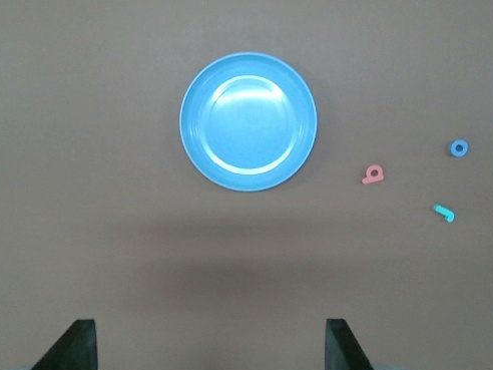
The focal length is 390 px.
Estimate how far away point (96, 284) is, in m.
0.622
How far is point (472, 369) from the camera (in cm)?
61.9
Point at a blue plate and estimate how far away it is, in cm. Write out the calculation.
Position in the image: (248, 111)
Edge pixels: (248, 53), (248, 191)
Size in pixels = 191 - 53 = 138 px
Physical size ≈ 19.7 cm
Distance from the camera = focal length · physical size / size in pixels = 390 · 19.7 / 138 = 55.7 cm
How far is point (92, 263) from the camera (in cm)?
61.8
